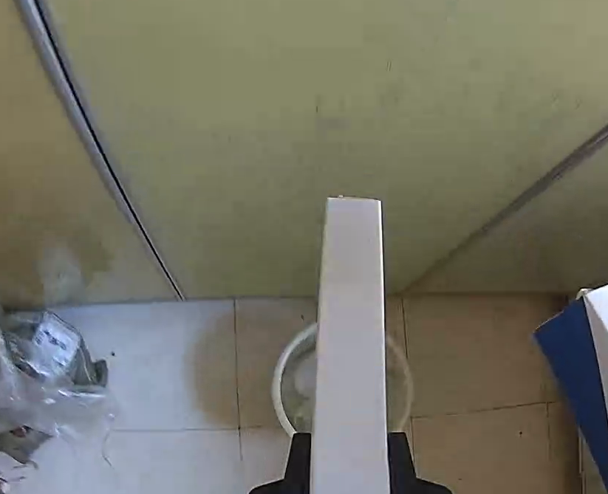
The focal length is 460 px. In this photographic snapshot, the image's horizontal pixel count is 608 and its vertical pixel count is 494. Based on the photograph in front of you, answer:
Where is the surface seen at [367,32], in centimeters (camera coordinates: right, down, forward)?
(3.0, -11.3, 21.7)

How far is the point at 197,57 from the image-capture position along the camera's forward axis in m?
0.228

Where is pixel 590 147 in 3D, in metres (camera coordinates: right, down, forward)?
(0.222, -0.090, 0.305)

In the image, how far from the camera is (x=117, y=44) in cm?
20.9

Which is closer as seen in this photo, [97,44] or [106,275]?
[97,44]

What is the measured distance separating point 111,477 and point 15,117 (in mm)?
576

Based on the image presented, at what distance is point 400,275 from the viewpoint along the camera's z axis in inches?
24.47

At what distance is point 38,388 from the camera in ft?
1.639

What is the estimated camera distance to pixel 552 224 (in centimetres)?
44.5

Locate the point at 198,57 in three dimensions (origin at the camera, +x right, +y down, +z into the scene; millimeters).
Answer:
(-58, -105, 229)

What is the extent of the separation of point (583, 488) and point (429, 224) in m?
0.607

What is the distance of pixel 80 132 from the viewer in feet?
0.901

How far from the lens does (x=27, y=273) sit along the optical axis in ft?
1.678

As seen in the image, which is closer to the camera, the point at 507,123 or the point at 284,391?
the point at 507,123

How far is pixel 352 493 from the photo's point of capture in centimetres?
8.2

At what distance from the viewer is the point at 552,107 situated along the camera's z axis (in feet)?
0.873

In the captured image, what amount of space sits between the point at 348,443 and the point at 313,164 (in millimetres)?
279

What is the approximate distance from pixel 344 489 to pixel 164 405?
642 millimetres

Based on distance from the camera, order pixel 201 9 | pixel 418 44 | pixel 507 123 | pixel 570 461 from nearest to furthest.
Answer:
pixel 201 9 < pixel 418 44 < pixel 507 123 < pixel 570 461

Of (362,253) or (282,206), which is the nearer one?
(362,253)

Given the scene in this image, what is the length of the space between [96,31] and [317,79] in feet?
0.415

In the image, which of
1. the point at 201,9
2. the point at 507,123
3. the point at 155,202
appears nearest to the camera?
the point at 201,9

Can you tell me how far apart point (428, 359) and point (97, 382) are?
536 mm
